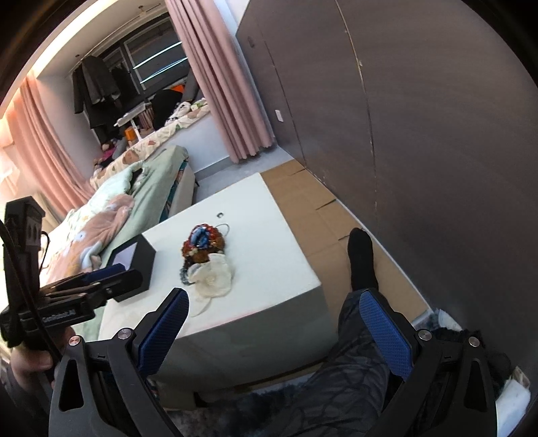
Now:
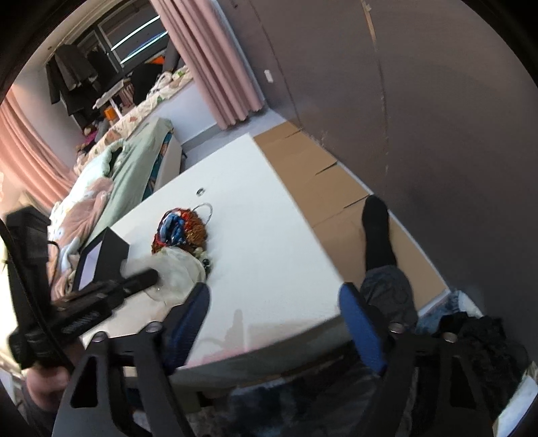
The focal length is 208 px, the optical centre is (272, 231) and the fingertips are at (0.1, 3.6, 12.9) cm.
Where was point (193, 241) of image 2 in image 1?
[216, 247]
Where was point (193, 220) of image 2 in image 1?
[216, 233]
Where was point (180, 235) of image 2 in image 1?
[206, 242]
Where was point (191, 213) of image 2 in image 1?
[214, 229]
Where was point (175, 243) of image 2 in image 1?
[202, 247]
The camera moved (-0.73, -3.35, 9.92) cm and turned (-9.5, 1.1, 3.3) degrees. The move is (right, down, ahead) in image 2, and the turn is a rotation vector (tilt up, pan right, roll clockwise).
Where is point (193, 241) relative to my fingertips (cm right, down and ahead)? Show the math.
Same point in image 1: (216, 247)
Lens distortion: small
Corrected for the turn = (216, 247) rotated by (9.5, -1.1, -3.3) degrees = (212, 216)
Disparity in y = 216 - 241 = -25 px
Pixels from centre = 216 - 231 = -15 px
Depth = (focal length · move down - pixels from centre · move ahead) / disparity = (208 · (-3.35) - (-15) · 9.92) / (-25) = (-696.8 - (-148.8)) / (-25) = -548 / (-25) = 21.9 cm
Right of the camera ≈ -8.7 cm
Down from the camera ≈ 1.2 cm
From the fingertips = (right, down, depth) - fingertips = (-8.7, 1.2, 21.9) - (0.1, 3.6, 12.9) = (-8.8, -2.4, 9.0) cm
Between the fingers? no
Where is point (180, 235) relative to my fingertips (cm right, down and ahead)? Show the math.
Same point in image 1: (206, 242)
Lens distortion: too large to triangulate
Depth by eye ≈ 22.7 cm
Right of the camera ≈ -10.8 cm
Down from the camera ≈ 0.5 cm
From the fingertips = (right, down, depth) - fingertips = (-10.8, 0.5, 22.7) - (0.1, 3.6, 12.9) = (-10.9, -3.1, 9.8) cm
Between the fingers? no
